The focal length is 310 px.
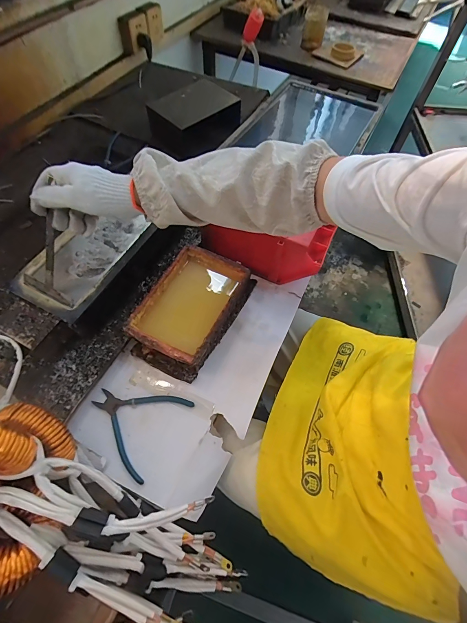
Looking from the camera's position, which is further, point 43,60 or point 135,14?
point 135,14

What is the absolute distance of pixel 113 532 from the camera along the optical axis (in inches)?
13.26

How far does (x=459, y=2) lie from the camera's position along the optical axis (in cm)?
108.2

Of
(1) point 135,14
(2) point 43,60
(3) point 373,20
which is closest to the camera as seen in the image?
(2) point 43,60

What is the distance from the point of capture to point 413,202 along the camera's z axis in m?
0.252

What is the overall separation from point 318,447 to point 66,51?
1.200m

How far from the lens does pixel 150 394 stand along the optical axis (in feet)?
1.592

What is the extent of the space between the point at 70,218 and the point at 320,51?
1441 mm

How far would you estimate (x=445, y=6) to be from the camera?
1.095 metres

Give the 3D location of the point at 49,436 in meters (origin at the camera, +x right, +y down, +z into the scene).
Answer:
(-0.230, 0.157, 0.384)

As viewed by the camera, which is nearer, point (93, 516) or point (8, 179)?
point (93, 516)

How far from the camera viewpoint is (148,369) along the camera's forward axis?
512 mm

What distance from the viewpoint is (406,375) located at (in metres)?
0.481

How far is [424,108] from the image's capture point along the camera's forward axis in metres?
1.486

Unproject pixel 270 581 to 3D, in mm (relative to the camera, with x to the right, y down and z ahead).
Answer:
(98, 716, 814)

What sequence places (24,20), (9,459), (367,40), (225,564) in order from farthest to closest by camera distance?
1. (367,40)
2. (24,20)
3. (225,564)
4. (9,459)

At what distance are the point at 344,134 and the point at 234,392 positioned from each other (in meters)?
0.913

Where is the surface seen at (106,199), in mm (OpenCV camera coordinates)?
(-155, -136, 374)

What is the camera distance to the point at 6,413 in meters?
0.389

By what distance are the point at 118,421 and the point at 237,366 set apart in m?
0.204

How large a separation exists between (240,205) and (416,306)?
129.1 cm

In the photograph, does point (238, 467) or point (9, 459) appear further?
point (238, 467)

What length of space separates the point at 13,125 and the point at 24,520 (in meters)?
0.939
